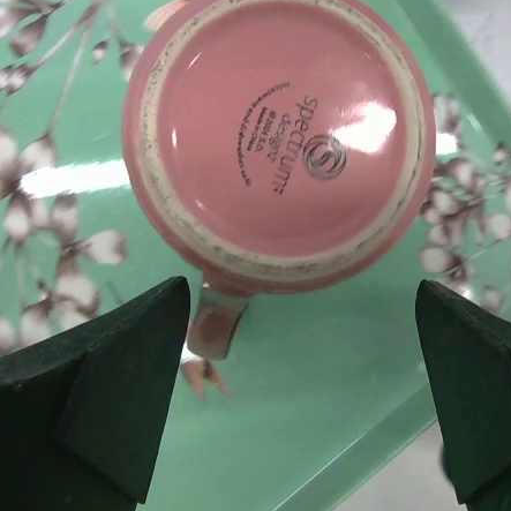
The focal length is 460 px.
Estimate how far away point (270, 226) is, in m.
0.121
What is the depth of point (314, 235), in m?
0.122
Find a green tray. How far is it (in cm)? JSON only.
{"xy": [325, 376], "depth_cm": 24.1}
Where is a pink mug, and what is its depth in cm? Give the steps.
Position in the image: (279, 134)
Edges: (138, 201), (430, 97)
Size in the image = √((430 - 138)² + (201 - 97)²) = 310 px
Physical size ≈ 8.1 cm
Depth = focal length · physical size / size in the image = 460 · 8.1 / 310 = 12.0 cm
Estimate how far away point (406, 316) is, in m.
0.246
